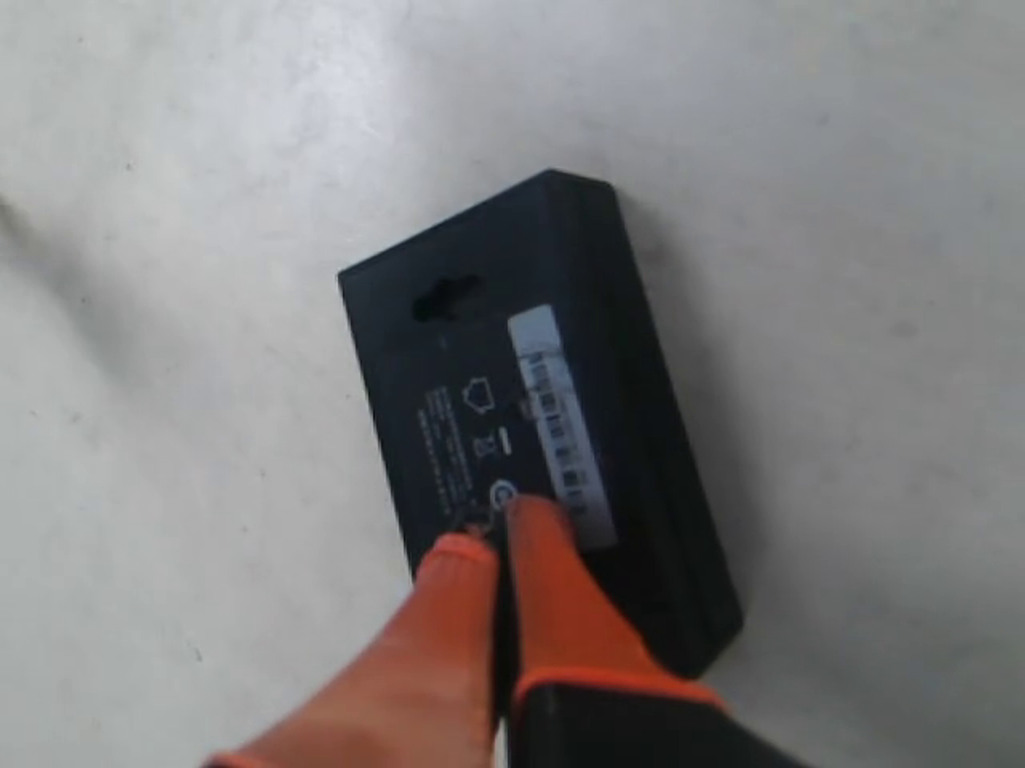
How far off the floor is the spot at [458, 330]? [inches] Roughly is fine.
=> 1
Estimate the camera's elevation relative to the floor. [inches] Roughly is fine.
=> 5
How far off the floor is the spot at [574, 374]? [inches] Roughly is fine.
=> 1
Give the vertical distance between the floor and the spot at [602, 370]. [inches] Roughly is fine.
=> 1
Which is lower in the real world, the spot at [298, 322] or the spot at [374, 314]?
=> spot at [298, 322]
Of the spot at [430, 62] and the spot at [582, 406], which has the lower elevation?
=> spot at [430, 62]
